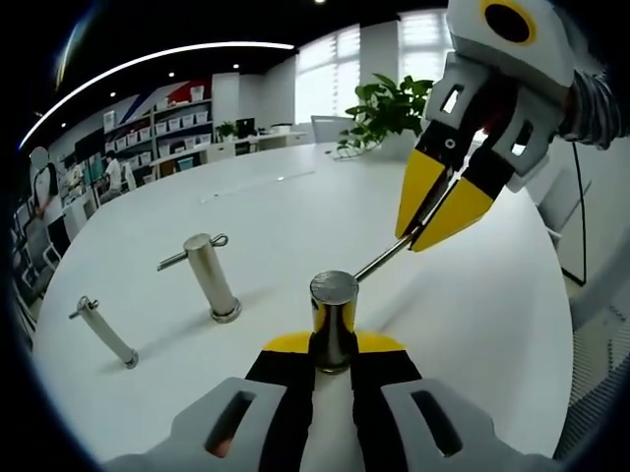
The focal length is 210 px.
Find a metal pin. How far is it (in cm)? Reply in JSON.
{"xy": [333, 287], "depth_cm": 8.4}
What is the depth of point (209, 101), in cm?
354.5
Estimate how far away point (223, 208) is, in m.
0.319
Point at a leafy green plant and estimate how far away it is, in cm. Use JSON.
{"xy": [390, 108], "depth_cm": 61.4}
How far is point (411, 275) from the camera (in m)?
0.181
